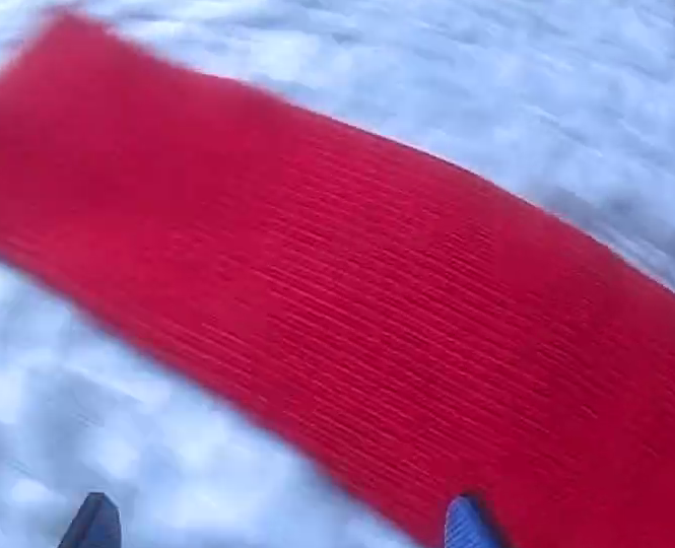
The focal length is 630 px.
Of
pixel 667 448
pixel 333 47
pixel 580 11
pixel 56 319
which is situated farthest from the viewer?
pixel 580 11

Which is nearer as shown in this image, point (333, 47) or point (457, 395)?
point (457, 395)

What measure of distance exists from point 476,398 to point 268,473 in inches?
2.26

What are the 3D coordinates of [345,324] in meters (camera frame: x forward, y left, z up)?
(0.158, -0.002, -0.013)

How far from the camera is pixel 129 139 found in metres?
0.167

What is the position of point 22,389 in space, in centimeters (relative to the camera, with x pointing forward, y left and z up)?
(13.4, 7.5, -2.7)

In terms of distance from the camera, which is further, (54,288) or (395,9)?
(395,9)

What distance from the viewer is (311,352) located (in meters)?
0.153

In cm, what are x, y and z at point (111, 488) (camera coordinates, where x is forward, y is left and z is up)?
(12.9, 5.1, -4.8)

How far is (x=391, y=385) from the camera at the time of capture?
154 millimetres

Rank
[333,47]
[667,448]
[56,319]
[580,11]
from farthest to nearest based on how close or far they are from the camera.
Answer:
[580,11] > [333,47] > [667,448] > [56,319]

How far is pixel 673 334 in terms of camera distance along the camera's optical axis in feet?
0.595

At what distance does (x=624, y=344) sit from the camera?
0.175 m

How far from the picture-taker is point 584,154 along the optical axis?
0.667ft

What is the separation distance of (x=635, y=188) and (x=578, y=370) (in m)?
0.078

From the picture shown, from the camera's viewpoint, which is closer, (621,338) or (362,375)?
(362,375)

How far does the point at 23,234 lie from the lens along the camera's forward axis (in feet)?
0.486

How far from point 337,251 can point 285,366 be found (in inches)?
1.40

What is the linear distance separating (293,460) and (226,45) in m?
0.131

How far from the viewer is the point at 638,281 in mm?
187

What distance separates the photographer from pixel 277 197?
0.170 m

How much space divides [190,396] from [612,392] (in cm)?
11.8

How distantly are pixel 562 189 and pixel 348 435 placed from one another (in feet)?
0.360
